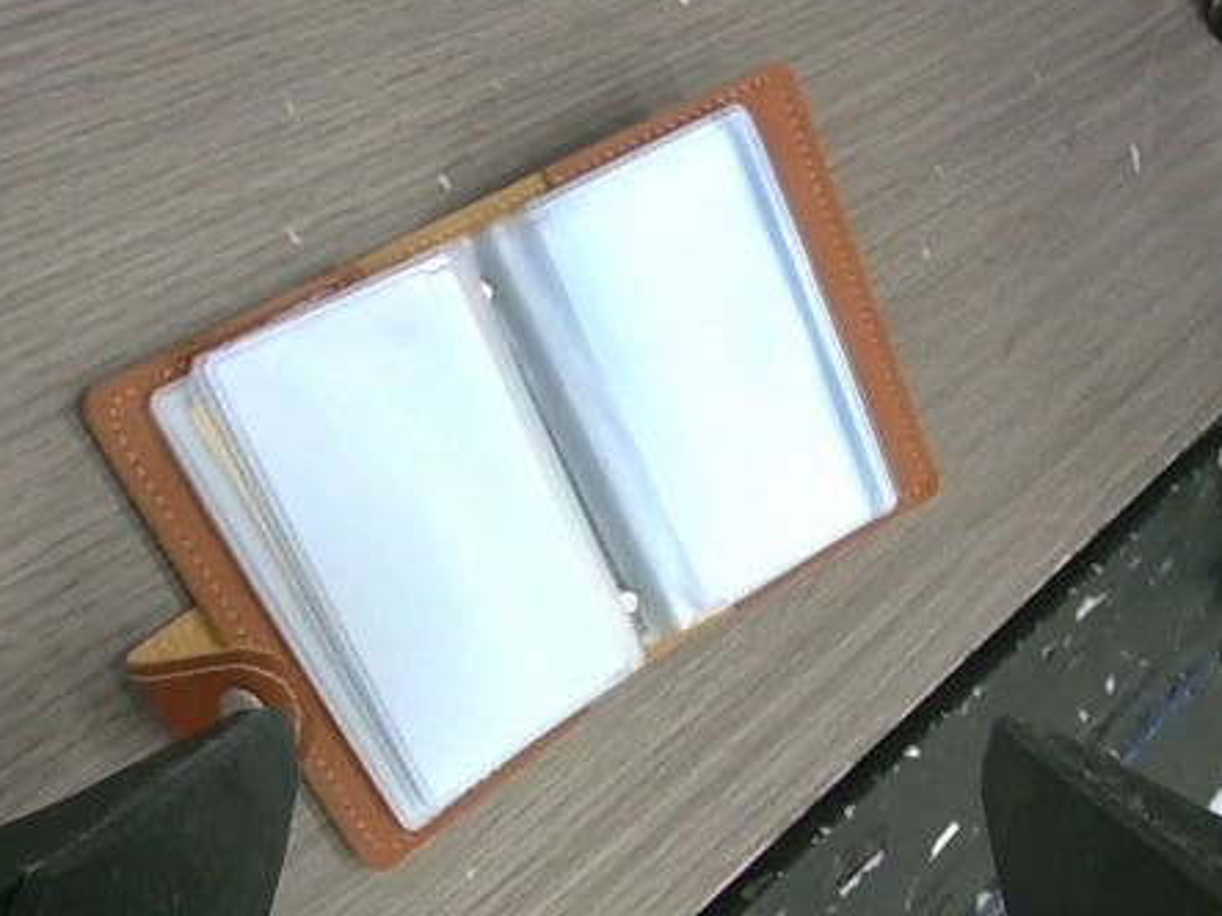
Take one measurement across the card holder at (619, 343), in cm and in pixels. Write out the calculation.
True span ≈ 16.9 cm
Opposite edges: (133, 676), (877, 321)
Apparent span = sqrt((877 - 133)^2 + (676 - 321)^2) = 824 px
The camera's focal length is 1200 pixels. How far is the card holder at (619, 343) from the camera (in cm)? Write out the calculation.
Depth = focal length * true span / apparent span = 1200 * 16.9 / 824 = 24.6 cm
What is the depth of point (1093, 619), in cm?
37.8
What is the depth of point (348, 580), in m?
0.219
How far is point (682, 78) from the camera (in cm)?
27.4
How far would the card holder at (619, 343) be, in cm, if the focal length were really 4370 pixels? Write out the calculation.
Depth = focal length * true span / apparent span = 4370 * 16.9 / 824 = 89.6 cm
